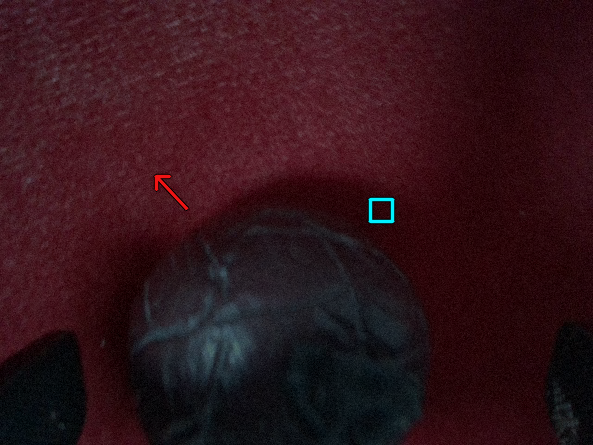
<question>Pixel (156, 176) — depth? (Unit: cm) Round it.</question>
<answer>Approx. 14 centimeters.</answer>
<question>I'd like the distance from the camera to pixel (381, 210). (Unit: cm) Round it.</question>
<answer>Approx. 15 centimeters.</answer>
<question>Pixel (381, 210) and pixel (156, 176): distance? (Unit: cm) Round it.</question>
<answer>Approx. 6 centimeters.</answer>
